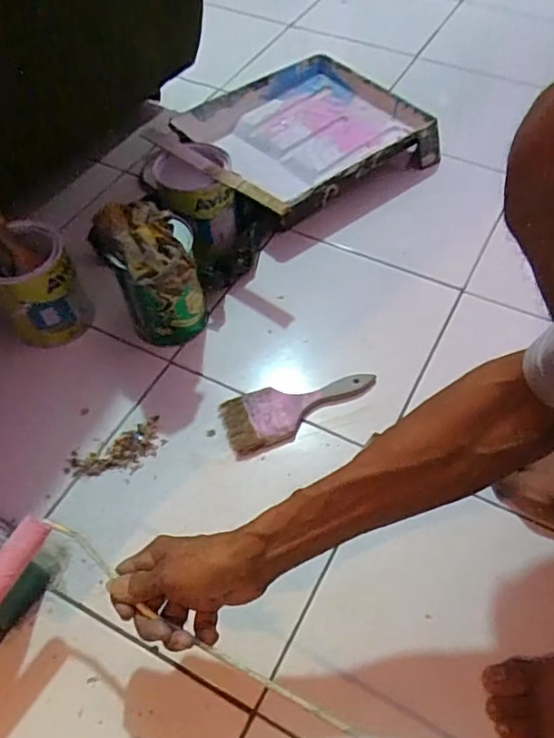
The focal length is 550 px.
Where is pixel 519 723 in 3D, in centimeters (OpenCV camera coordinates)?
(21.5, 31.4, 46.2)

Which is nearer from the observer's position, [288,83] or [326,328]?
[326,328]

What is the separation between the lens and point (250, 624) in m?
0.531

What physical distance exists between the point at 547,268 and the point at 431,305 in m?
0.341

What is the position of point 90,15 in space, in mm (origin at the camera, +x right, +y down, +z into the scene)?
(-275, -521, 861)

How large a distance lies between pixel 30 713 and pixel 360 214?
2.598ft

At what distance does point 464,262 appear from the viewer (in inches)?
42.32

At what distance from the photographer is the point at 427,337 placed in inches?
29.73

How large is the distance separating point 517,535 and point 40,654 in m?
0.500

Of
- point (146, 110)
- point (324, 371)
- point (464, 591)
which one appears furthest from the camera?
point (146, 110)

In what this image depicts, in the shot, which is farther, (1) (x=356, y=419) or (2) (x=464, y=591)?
(1) (x=356, y=419)

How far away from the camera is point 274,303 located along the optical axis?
0.784 m

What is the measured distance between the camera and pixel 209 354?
72.7cm

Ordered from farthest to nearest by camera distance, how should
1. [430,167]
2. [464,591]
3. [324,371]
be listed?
[430,167], [324,371], [464,591]

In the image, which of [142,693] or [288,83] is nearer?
[142,693]

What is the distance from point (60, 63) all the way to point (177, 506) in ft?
2.487

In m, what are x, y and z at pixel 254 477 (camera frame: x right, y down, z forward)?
(-0.025, 0.126, 0.631)

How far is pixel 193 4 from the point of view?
954 mm

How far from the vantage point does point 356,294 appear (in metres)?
0.794

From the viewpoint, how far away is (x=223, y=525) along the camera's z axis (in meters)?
0.613

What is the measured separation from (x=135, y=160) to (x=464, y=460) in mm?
859

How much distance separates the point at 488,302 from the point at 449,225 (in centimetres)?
30.0

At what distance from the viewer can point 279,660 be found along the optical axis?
51.3cm
